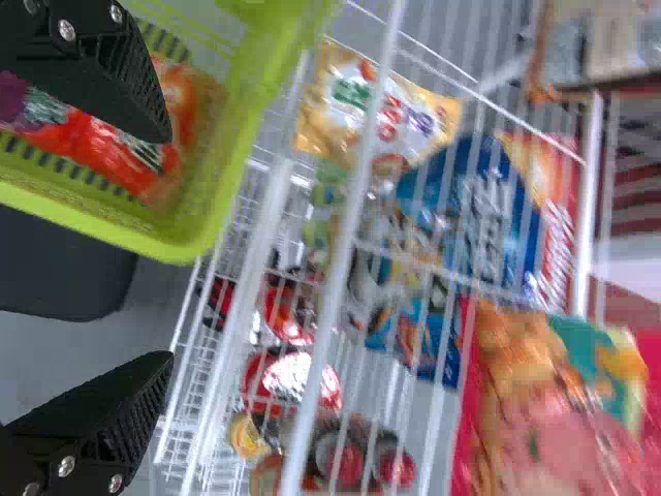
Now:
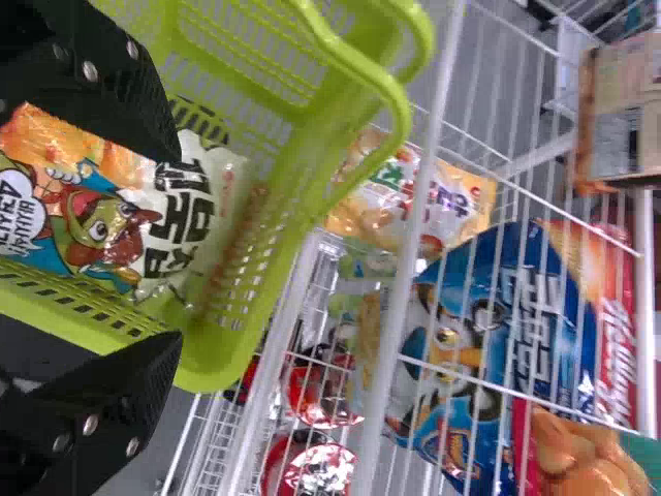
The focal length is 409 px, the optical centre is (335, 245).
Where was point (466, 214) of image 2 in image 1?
[431, 134]
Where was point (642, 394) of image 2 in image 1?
[576, 285]
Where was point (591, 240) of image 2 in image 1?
[541, 147]
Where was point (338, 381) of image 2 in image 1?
[309, 296]
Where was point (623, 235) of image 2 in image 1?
[571, 144]
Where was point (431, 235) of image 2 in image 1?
[397, 154]
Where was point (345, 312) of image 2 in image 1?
[318, 239]
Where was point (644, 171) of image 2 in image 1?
[590, 75]
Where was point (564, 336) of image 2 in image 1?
[511, 234]
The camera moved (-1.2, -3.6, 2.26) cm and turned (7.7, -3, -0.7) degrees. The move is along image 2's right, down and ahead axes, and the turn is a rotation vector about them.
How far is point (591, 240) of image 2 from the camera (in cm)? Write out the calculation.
Same point in image 1: (541, 147)
Lens distortion: small
Corrected for the turn = (541, 147) rotated by (-7.7, 3, 0.7) degrees = (564, 204)
Shift in y = 204 - 240 = -36 px
Pixels from centre = 204 - 245 = -41 px
Depth = (focal length × move down - pixels from centre × move ahead) / shift = (409 × (-3.6) - (-41) × 2.26) / (-36) = (-1472.4 - (-92.66)) / (-36) = -1379.74 / (-36) = 38.3 cm
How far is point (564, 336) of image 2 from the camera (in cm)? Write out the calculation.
Same point in image 1: (511, 234)
Lens distortion: small
Corrected for the turn = (511, 234) rotated by (-7.7, 3, 0.7) degrees = (538, 292)
Shift in y = 292 - 336 = -44 px
Pixels from centre = 292 - 245 = 47 px
Depth = (focal length × move down - pixels from centre × move ahead) / shift = (409 × (-3.6) - 47 × 2.26) / (-44) = (-1472.4 - 106.22) / (-44) = -1578.62 / (-44) = 35.9 cm
